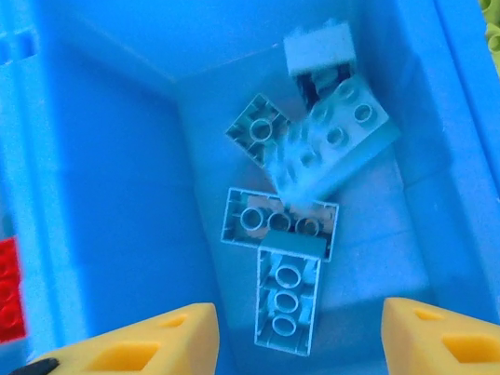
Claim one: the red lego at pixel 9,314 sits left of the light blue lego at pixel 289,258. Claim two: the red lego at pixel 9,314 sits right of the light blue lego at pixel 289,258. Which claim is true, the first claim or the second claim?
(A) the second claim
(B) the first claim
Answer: B
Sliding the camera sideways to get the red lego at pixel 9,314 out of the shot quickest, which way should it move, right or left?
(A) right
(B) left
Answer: A
